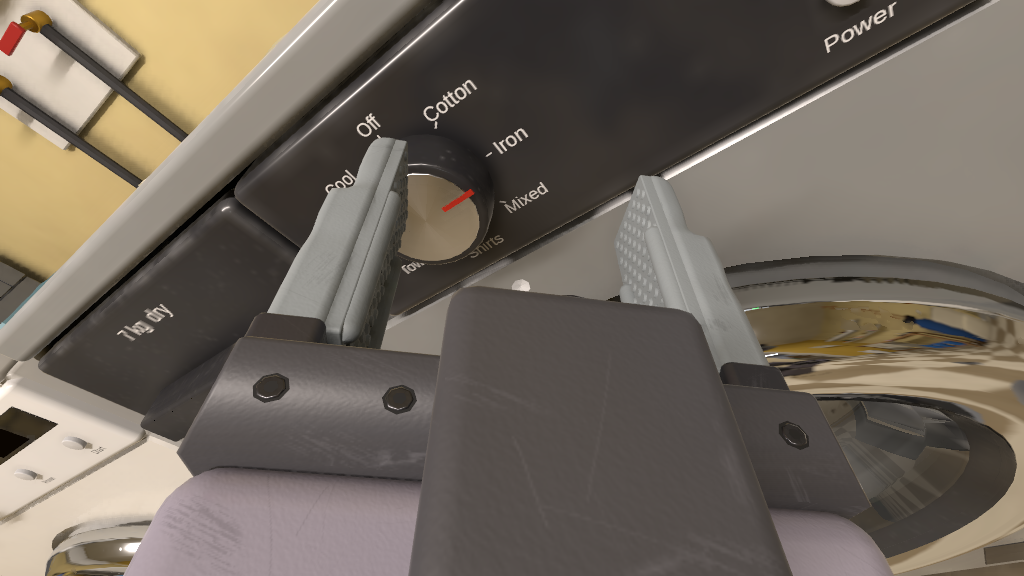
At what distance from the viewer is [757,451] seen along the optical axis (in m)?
0.072

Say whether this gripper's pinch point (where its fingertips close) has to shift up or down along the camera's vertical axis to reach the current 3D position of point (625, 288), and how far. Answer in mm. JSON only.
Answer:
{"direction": "down", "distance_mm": 30}

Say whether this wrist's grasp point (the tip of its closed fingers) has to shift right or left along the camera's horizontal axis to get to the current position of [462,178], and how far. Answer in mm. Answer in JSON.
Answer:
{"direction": "left", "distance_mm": 20}

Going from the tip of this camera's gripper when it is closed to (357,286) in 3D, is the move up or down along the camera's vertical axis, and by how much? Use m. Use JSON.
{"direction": "down", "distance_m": 0.030}

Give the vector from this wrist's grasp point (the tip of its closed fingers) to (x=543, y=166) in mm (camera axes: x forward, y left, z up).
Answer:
(36, -10, 19)

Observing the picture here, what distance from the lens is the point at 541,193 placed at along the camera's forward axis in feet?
0.655

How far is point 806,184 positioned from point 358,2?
186mm

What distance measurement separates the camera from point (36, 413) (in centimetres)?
36.8

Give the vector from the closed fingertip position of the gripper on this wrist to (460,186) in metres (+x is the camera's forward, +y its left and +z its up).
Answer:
(0.020, 0.021, 0.007)

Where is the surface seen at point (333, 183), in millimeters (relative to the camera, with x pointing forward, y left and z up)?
(198, 74, 43)

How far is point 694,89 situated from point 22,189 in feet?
4.231

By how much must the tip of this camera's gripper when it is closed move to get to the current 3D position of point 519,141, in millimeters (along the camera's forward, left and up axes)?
(29, -1, 26)

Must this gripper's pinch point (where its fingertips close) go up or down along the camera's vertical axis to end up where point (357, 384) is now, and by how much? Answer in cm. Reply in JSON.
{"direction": "down", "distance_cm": 4.4}

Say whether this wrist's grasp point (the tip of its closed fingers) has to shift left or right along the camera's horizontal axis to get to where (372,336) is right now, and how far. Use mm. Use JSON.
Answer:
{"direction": "left", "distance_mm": 36}

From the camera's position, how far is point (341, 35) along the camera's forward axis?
0.160 metres

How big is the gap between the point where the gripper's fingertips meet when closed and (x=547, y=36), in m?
0.054

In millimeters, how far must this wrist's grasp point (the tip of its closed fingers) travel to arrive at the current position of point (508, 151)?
39

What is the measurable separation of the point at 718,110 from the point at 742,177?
37mm

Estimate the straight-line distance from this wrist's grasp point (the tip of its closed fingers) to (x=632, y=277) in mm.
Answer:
45

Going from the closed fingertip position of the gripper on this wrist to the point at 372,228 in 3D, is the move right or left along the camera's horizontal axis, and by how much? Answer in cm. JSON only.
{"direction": "left", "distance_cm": 3.5}
